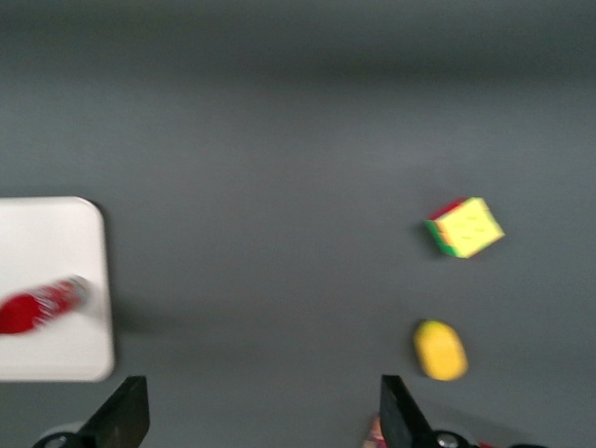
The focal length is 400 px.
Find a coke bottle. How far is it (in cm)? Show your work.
Position in the image: (30, 308)
Edges: (15, 295), (27, 331)
Apparent size = sqrt((27 - 15)^2 + (331 - 295)^2) = 38 px
Actual size ≈ 4.2 cm
Distance from the camera = focal length * actual size / apparent size = 400 * 4.2 / 38 = 44.2 cm
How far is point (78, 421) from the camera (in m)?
0.587
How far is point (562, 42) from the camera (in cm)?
50.9
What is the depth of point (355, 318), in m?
0.556
